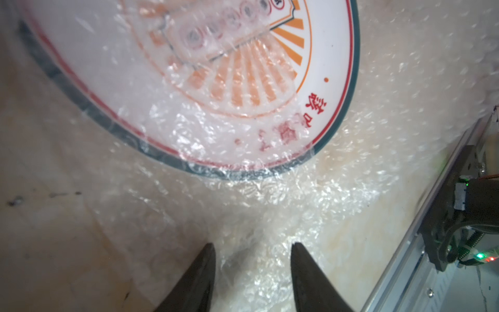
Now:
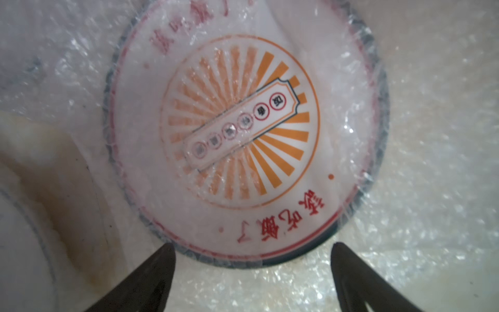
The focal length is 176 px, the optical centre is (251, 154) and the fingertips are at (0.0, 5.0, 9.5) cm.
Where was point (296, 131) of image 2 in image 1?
[294, 36]
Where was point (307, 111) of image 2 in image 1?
[301, 18]
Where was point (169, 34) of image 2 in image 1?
out of view
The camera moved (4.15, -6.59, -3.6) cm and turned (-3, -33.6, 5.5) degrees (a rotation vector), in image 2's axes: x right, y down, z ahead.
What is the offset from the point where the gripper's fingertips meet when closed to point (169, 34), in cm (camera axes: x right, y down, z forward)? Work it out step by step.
In image 1: out of view, so can't triangulate
Depth by eye ≈ 12.3 cm
Right of the camera ≈ -5.8 cm
Down from the camera ≈ -7.9 cm
Offset = (right, down, depth) − fingertips = (-5.8, -7.9, 12.3) − (0.0, 5.0, 9.5) = (-5.8, -12.9, 2.8) cm
Would closing now pinch that exact spot? no
